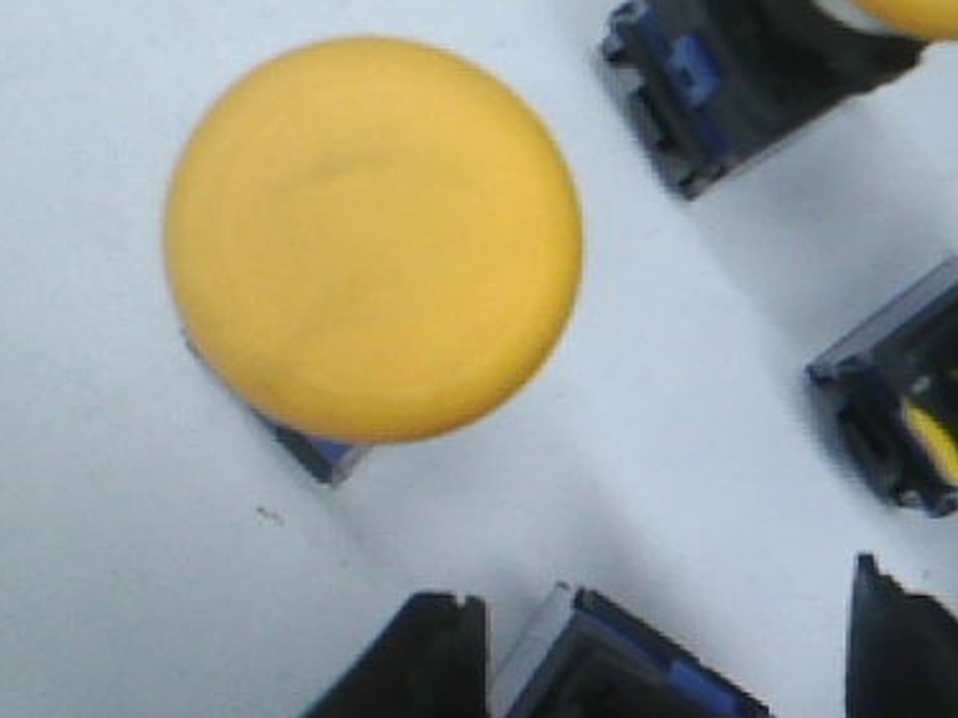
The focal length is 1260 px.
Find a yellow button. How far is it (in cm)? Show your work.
Position in the image: (371, 218)
Edges: (167, 241), (578, 241)
Apparent size = 578 - 167 = 411 px
Physical size: about 3.7 cm
Depth = focal length * physical size / apparent size = 1260 * 3.7 / 411 = 11.3 cm
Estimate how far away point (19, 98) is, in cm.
18.0
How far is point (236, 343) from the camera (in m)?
0.114
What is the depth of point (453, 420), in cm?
12.0
